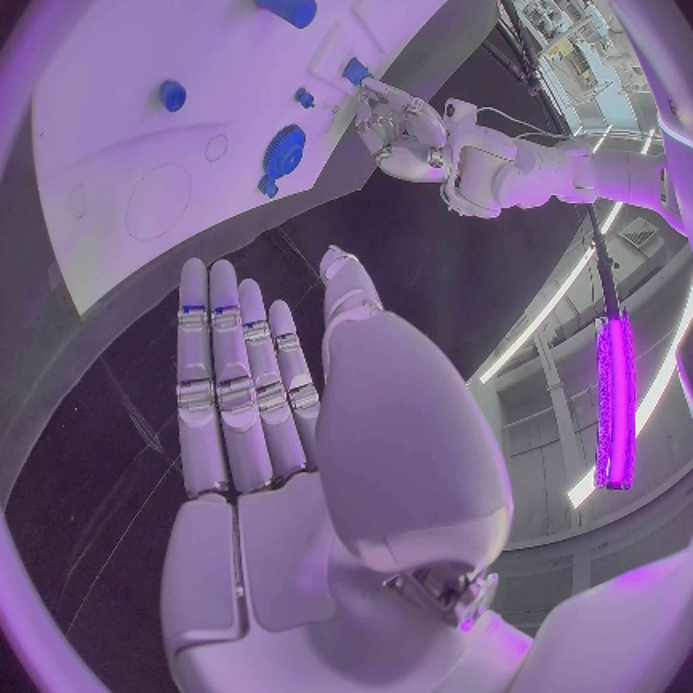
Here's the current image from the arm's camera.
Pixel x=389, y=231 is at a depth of 94.2 cm.
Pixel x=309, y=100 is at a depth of 16.7 cm.
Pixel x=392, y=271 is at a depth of 101.8 cm.
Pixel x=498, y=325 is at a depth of 108.8 cm.
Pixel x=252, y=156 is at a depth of 18.7 cm.
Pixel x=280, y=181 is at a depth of 28.1 cm.
